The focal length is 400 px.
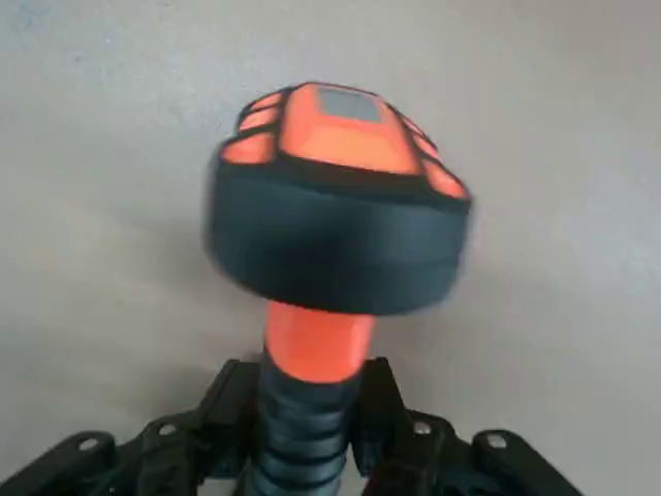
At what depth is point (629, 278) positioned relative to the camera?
18.8 centimetres

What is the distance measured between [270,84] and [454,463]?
15.1cm

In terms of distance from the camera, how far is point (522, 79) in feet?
0.561

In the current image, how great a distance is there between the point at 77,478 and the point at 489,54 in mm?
198

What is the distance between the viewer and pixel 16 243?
6.74 inches

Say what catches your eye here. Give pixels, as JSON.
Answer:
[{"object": "barcode scanner", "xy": [337, 207]}]

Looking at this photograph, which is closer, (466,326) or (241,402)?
(241,402)

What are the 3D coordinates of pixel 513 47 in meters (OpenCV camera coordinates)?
(0.077, -0.088, 0.169)

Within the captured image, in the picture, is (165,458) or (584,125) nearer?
(165,458)

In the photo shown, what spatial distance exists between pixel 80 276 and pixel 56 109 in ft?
0.232

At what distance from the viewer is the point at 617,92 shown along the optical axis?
6.85 inches

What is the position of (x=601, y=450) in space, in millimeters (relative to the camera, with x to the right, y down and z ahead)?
(136, 100, 201)

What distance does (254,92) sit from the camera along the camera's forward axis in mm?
166

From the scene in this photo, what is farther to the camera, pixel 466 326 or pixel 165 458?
pixel 466 326

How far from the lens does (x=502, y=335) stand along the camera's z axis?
189 mm

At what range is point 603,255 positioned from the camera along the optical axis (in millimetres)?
185

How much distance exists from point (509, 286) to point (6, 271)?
0.225 meters

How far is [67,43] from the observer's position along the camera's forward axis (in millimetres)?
160
